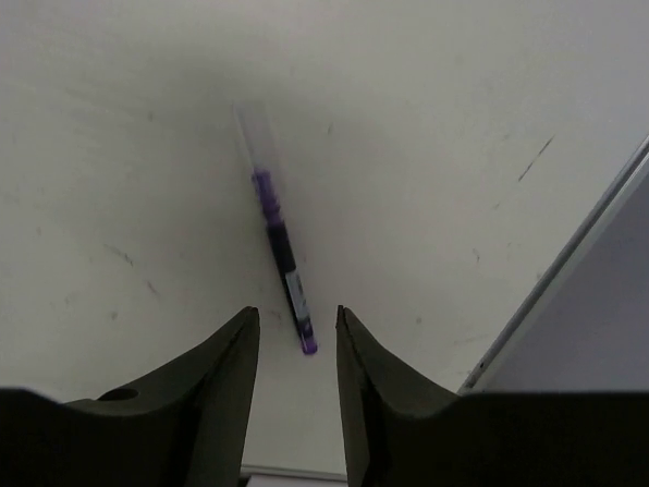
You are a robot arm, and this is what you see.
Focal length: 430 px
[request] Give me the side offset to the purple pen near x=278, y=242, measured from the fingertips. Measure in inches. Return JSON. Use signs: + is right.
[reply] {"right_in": -0.5}
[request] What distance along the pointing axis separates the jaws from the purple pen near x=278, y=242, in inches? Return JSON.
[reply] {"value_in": 2.3}
